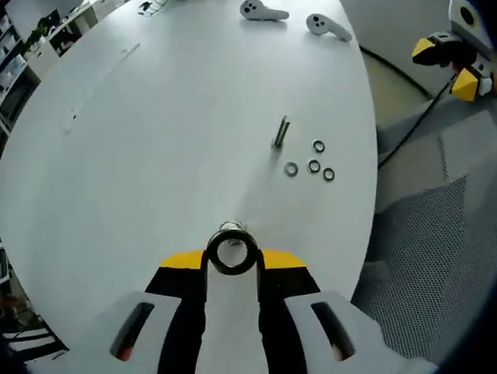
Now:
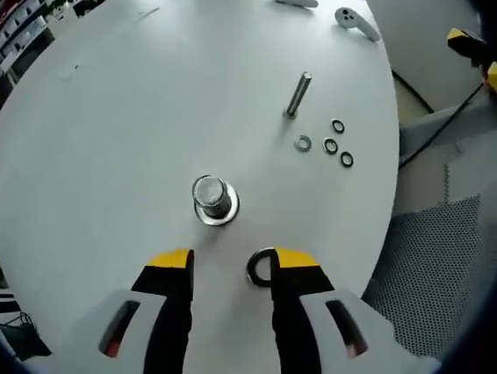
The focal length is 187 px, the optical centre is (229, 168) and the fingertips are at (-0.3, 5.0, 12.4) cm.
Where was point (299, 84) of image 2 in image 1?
[281, 125]
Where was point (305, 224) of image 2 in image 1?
[298, 236]
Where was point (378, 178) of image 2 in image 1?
[358, 184]
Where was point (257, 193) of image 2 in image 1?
[258, 218]
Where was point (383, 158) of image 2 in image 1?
[361, 166]
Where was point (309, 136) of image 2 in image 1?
[295, 162]
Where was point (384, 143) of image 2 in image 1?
[361, 151]
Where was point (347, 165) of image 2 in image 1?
[329, 179]
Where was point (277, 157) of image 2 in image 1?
[269, 185]
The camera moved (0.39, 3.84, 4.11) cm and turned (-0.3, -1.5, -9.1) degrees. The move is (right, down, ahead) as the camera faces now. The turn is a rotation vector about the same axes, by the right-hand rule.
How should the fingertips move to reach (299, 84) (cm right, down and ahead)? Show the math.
Match in image 1: (281, 125)
Lens distortion: too large to triangulate
Estimated depth ≈ 14.9 cm
Right of the camera ≈ 6.4 cm
Down from the camera ≈ -7.6 cm
Offset = (right, down, depth) - fingertips = (6.4, -7.6, 14.9) - (-0.3, 5.0, 12.4) = (6.7, -12.6, 2.5) cm
Between the fingers? no
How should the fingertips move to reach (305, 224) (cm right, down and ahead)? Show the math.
Match in image 1: (298, 236)
Lens distortion: too large to triangulate
Estimated depth ≈ 15.5 cm
Right of the camera ≈ 6.9 cm
Down from the camera ≈ 5.1 cm
Offset = (right, down, depth) - fingertips = (6.9, 5.1, 15.5) - (-0.3, 5.0, 12.4) = (7.2, 0.1, 3.1) cm
Between the fingers? no
